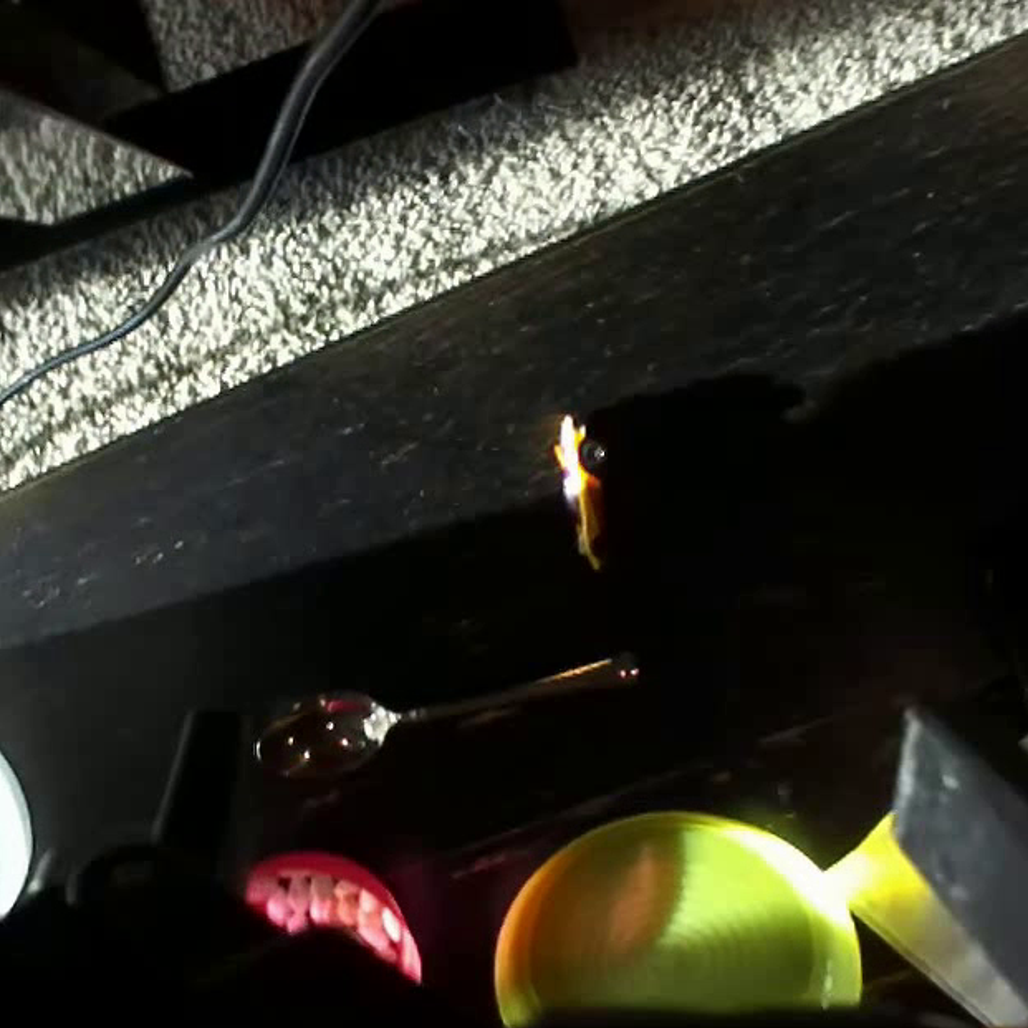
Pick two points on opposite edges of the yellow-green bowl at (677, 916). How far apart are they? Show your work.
Real size: about 17.9 cm
Edge pixels: (502, 927), (842, 902)
Size in pixels = sqrt((842 - 502)^2 + (927 - 902)^2) = 341 px
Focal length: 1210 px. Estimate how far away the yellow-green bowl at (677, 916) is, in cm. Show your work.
Depth = focal length * real size / size in pixels = 1210 * 17.9 / 341 = 63.5 cm
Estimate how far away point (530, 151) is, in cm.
97.9
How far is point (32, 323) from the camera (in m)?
1.036
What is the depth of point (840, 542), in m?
0.589
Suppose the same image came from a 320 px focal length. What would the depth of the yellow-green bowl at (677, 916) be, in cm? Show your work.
Depth = focal length * real size / size in pixels = 320 * 17.9 / 341 = 16.8 cm
